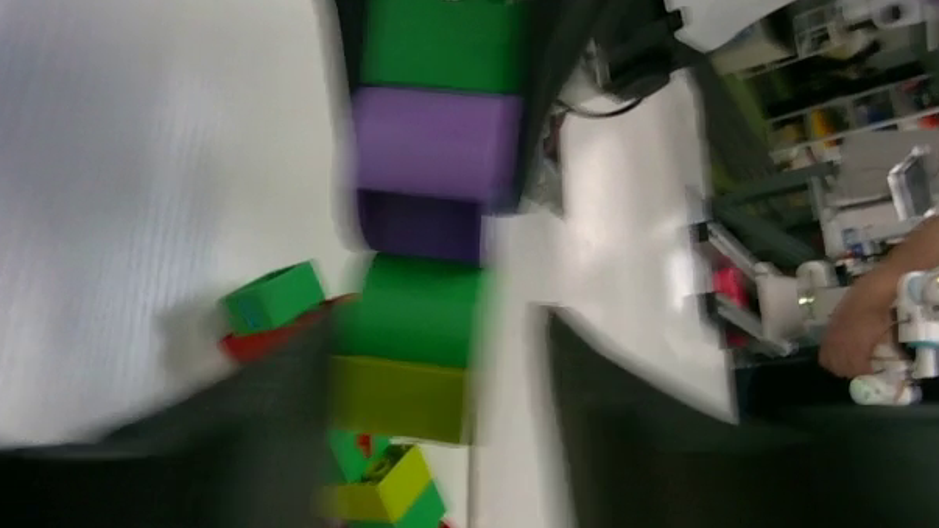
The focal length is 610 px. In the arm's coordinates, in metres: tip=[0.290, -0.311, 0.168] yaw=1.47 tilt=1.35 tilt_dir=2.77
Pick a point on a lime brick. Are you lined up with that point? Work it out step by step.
Lime brick: pixel (281, 296)
Going straight down, the gripper lands at: (147, 381)
Gap right in the image ≈ 0.031 m
Gap up in the image ≈ 0.034 m
Image right, in the arm's axes = (cos(yaw), sin(yaw)) = (cos(1.47), sin(1.47)) = (0.101, 0.995)
Image up, in the arm's axes = (-sin(yaw), cos(yaw)) = (-0.995, 0.101)
Move = gap right × image right + gap up × image up = 0.031 × (0.101, 0.995) + 0.034 × (-0.995, 0.101) = (-0.031, 0.034) m
Target = tip + move = (0.290, -0.311) + (-0.031, 0.034) = (0.259, -0.277) m
Distance to move = √((-0.031)² + 0.034²) = 0.046 m
Lined up (within 0.02 m)? 0.046 ≥ 0.02, so no
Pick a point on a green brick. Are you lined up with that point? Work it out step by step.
Green brick: pixel (429, 41)
Going straight down, the gripper lands at: (147, 381)
Gap right in the image ≈ -0.030 m, after correcting for the viewing angle (in raw pixels, the point is right of the landing spot)
Gap up in the image ≈ 0.052 m
Image right, in the arm's axes = (cos(yaw), sin(yaw)) = (cos(1.47), sin(1.47)) = (0.101, 0.995)
Image up, in the arm's axes = (-sin(yaw), cos(yaw)) = (-0.995, 0.101)
Move = gap right × image right + gap up × image up = -0.030 × (0.101, 0.995) + 0.052 × (-0.995, 0.101) = (-0.055, -0.025) m
Target = tip + move = (0.290, -0.311) + (-0.055, -0.025) = (0.235, -0.336) m
Distance to move = √((-0.055)² + (-0.025)²) = 0.060 m
Lined up (within 0.02 m)? 0.060 ≥ 0.02, so no
